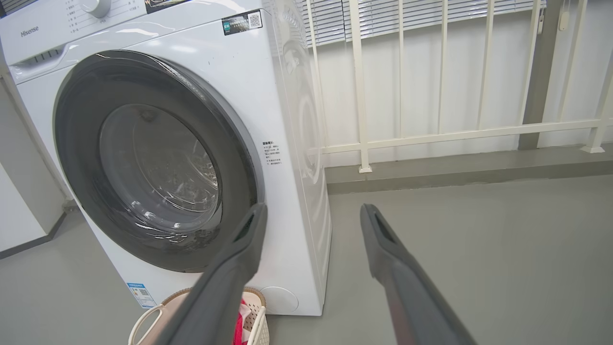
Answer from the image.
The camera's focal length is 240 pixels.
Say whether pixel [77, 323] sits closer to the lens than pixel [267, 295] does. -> No
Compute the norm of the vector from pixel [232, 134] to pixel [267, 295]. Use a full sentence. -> The distance of pixel [232, 134] from pixel [267, 295] is about 46 cm.
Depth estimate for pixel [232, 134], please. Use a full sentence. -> In camera coordinates, pixel [232, 134] has a depth of 42 cm.
